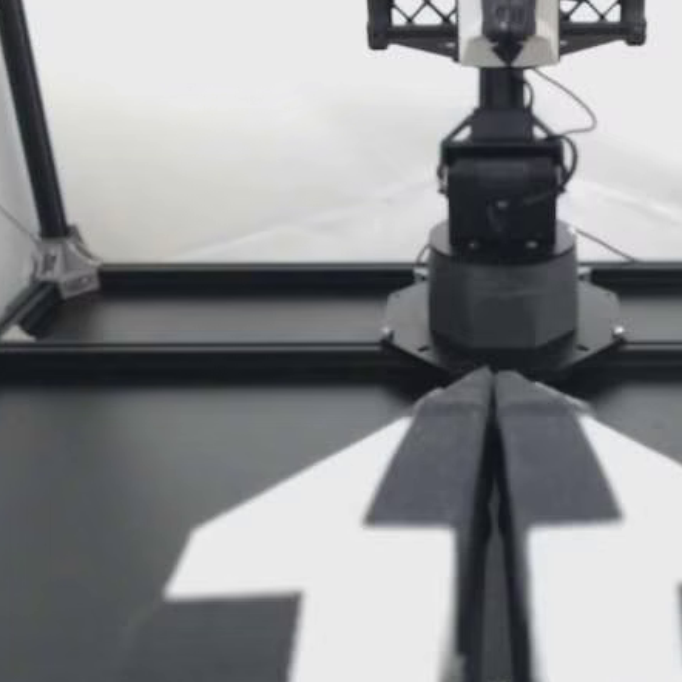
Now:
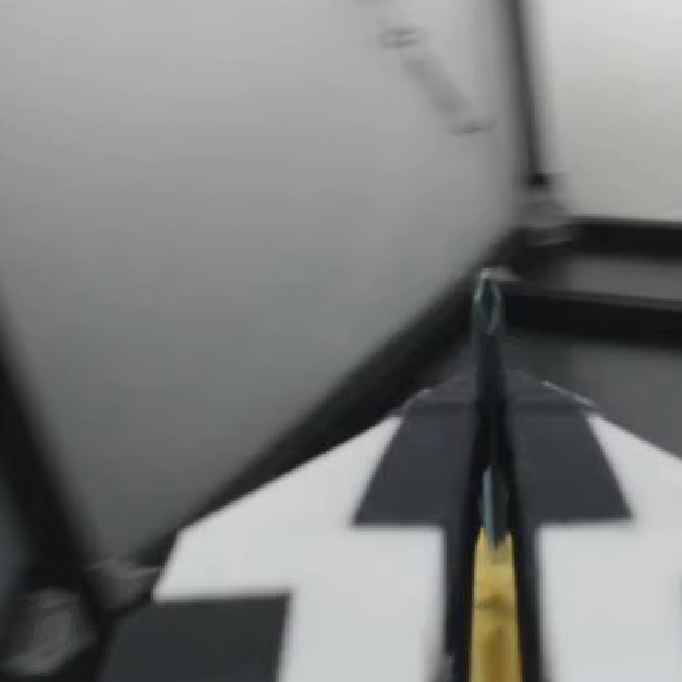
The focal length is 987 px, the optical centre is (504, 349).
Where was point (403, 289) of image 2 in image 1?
out of view
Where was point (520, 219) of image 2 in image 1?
[41, 273]
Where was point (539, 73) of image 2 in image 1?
[43, 129]
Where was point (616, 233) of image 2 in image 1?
[143, 278]
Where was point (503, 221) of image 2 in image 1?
[25, 274]
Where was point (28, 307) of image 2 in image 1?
out of view
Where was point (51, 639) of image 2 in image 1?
out of view
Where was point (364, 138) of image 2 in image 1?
out of view
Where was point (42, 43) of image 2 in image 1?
out of view
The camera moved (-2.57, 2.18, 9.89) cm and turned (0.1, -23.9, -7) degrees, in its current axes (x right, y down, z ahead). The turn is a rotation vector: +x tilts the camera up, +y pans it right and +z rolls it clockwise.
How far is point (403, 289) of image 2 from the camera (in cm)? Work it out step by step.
In image 1: out of view, so can't triangulate
Depth by eye ≈ 70.7 cm
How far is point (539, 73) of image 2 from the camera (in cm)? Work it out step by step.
In image 1: (43, 129)
Lens distortion: small
Without the rotation = (43, 129) rotated by (-0.1, 23.9, 7) degrees = (510, 125)
Shift in y = 125 - 73 = 52 px
Pixels from centre = 125 - 349 = -224 px
Depth = (focal length · move down - pixels from centre · move ahead) / shift = (987 · 2.18 - (-224) · 9.89) / 52 = (2151.66 - (-2215.36)) / 52 = 4367.02 / 52 = 84.0 cm
